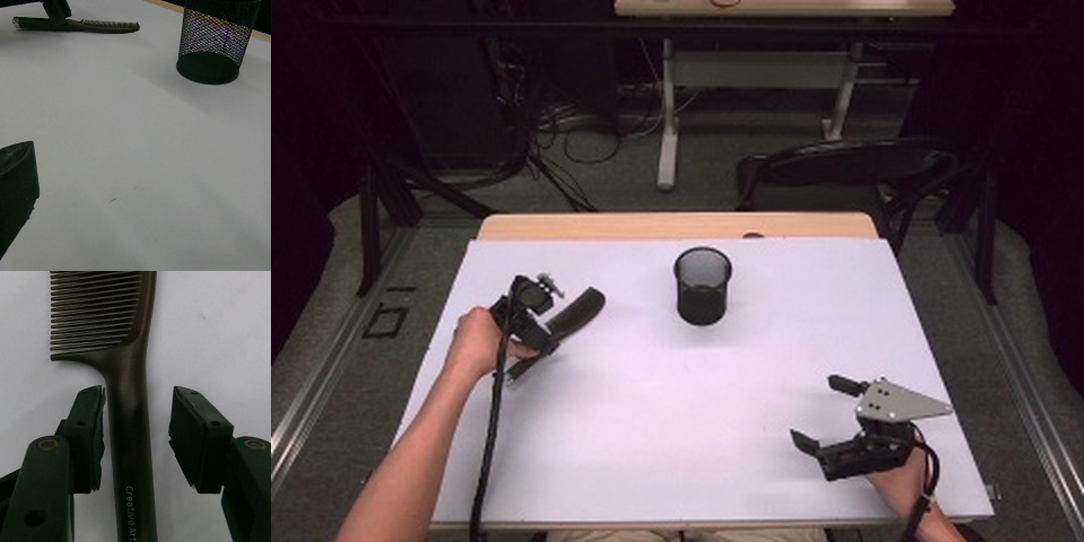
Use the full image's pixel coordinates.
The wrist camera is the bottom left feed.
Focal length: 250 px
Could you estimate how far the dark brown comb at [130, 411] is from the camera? 3.8 inches.
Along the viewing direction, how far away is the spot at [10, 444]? 4.9 inches.
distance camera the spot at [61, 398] 4.8 inches.
